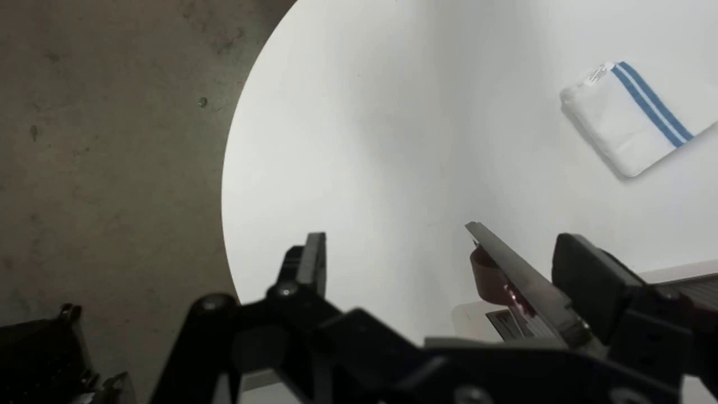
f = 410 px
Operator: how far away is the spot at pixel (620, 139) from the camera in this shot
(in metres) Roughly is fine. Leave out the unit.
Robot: 0.58
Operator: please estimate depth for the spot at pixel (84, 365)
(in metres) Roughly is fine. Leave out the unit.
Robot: 1.70
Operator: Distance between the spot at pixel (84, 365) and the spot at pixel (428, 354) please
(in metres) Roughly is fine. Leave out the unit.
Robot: 2.08
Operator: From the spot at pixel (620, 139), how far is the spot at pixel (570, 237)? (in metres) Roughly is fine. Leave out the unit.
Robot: 0.53
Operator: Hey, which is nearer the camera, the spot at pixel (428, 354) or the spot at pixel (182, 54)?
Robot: spot at pixel (428, 354)
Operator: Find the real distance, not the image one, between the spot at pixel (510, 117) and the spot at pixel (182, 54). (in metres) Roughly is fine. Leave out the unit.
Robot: 1.40
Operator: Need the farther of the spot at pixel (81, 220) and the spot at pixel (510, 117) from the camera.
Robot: spot at pixel (81, 220)
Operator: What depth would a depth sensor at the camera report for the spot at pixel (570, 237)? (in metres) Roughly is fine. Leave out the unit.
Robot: 0.15
